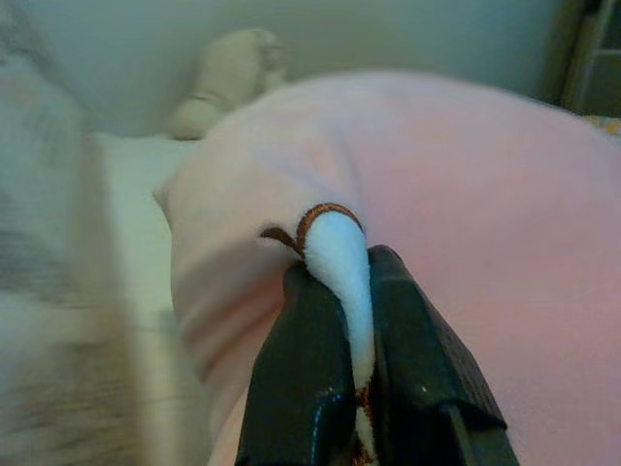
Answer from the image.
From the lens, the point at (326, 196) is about 0.089 meters away.
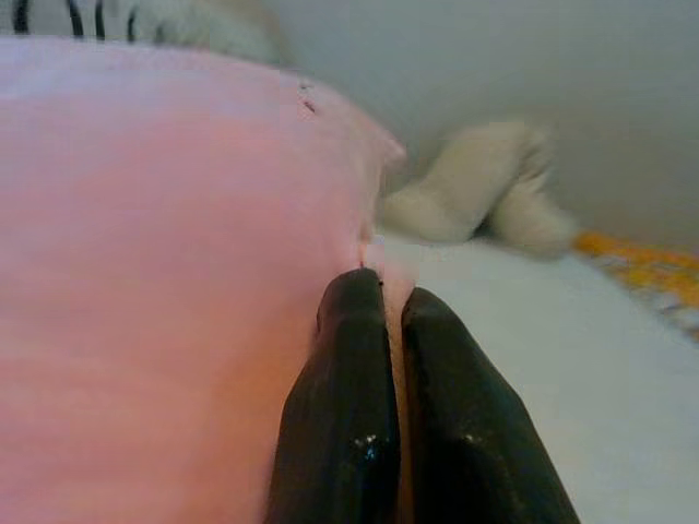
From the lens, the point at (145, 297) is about 0.102 meters away.
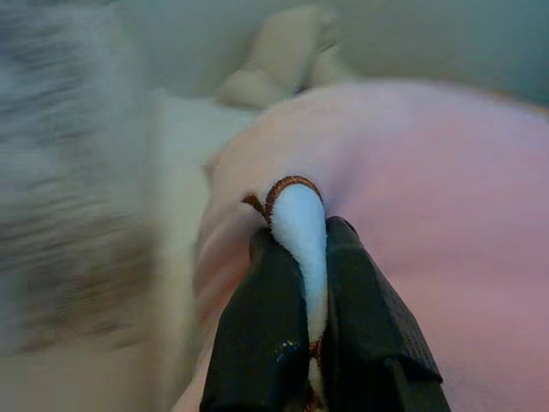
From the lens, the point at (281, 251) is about 0.073 meters away.
